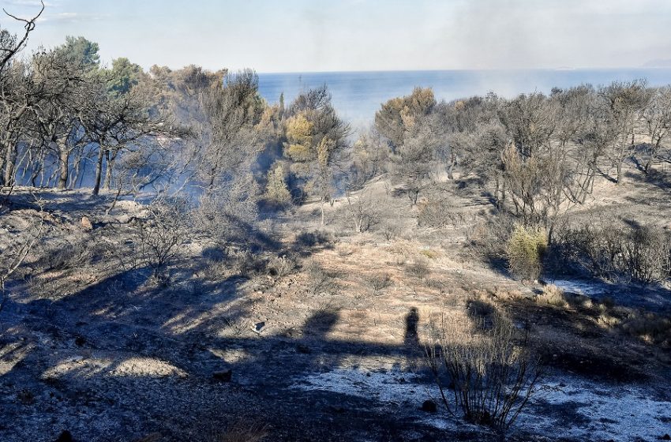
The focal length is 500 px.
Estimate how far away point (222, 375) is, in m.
7.38
